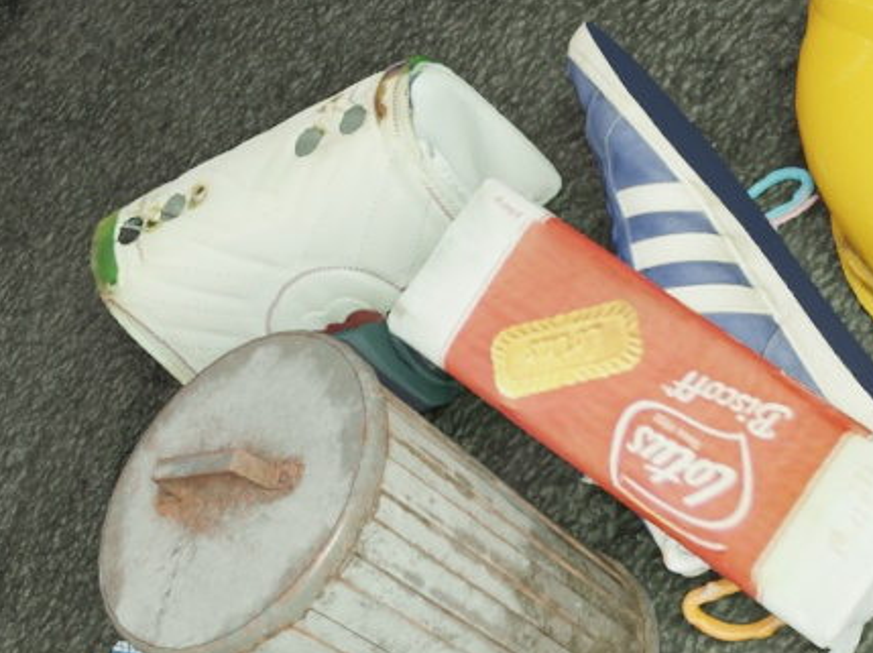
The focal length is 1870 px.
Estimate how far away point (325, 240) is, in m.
0.867
